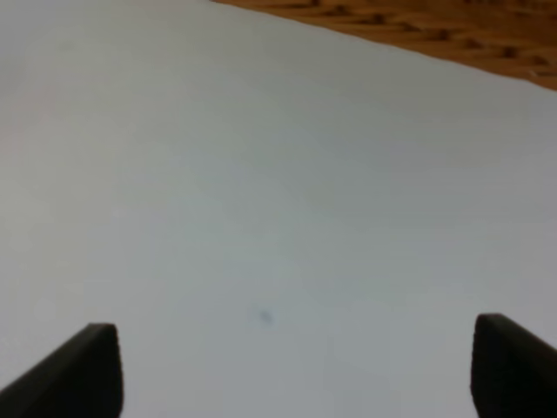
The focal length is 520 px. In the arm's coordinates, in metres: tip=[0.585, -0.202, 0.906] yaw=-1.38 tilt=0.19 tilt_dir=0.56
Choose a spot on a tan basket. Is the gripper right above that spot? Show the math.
Tan basket: pixel (499, 37)
Where the gripper would land: (307, 203)
Error right in the picture ~ 0.083 m
Error up in the picture ~ 0.081 m
Picture right, in the arm's axes = (cos(yaw), sin(yaw)) = (cos(-1.38), sin(-1.38)) = (0.190, -0.982)
Picture up, in the arm's axes = (-sin(yaw), cos(yaw)) = (0.982, 0.190)
Move = error right * picture right + error up * picture up = 0.083 * (0.190, -0.982) + 0.081 * (0.982, 0.190) = (0.095, -0.066) m
Target = tip + move = (0.585, -0.202) + (0.095, -0.066) = (0.680, -0.268) m
Distance to move = sqrt(0.095**2 + (-0.066)**2) = 0.116 m
Lined up (within 0.02 m)? 0.116 >= 0.02, so no
